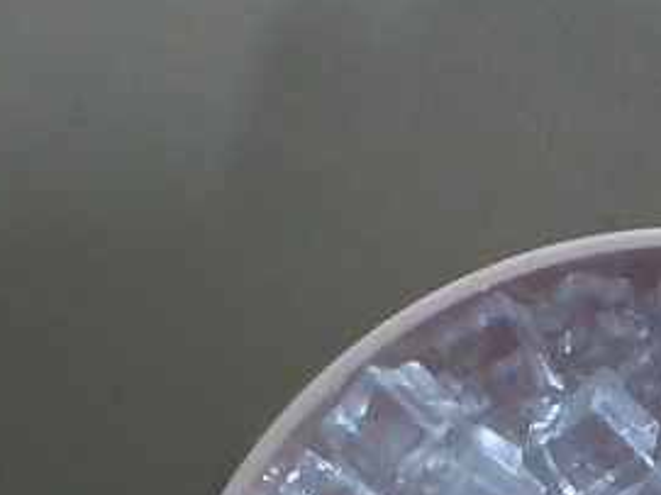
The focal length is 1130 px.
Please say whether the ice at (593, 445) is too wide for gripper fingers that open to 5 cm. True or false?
false

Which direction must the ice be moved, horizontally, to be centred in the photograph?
left

